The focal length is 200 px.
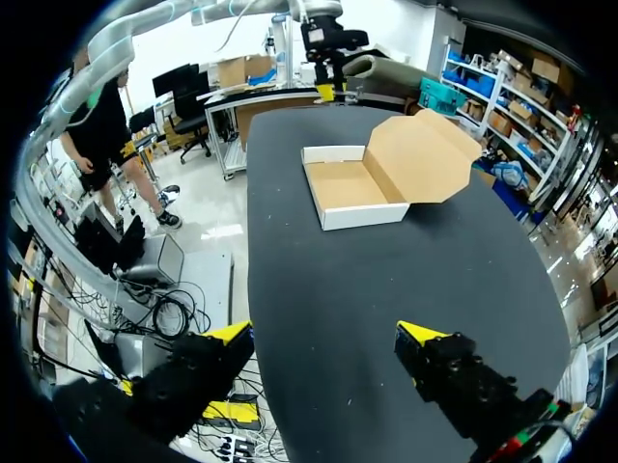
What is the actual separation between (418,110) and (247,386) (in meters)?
2.554

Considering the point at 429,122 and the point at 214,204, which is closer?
the point at 429,122

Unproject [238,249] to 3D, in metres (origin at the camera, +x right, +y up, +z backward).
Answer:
(-0.513, -0.016, -1.179)

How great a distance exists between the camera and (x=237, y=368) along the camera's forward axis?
0.081 meters

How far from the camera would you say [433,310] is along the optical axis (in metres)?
0.248

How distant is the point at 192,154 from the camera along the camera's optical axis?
1927 millimetres

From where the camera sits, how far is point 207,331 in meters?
0.791

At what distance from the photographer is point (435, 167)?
0.297 meters

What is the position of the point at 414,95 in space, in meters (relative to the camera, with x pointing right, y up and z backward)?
(1.013, 1.652, -1.589)

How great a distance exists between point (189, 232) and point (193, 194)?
480 mm

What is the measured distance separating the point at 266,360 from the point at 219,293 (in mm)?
843

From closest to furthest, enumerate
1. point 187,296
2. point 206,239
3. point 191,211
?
point 187,296, point 206,239, point 191,211

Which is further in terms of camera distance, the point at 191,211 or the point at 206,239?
the point at 191,211

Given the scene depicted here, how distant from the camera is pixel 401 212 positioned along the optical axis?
31.9 cm

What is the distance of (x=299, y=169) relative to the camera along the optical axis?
415 mm

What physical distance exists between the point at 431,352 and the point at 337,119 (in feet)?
2.449

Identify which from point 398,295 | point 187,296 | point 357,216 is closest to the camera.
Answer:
point 398,295

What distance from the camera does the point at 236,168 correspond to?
151.4cm

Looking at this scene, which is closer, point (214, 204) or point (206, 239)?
point (206, 239)

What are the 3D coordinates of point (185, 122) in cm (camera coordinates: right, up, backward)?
(-151.6, 138.9, -155.1)

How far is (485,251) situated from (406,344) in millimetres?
367

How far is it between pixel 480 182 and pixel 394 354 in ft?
1.932

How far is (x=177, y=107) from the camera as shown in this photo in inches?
56.60
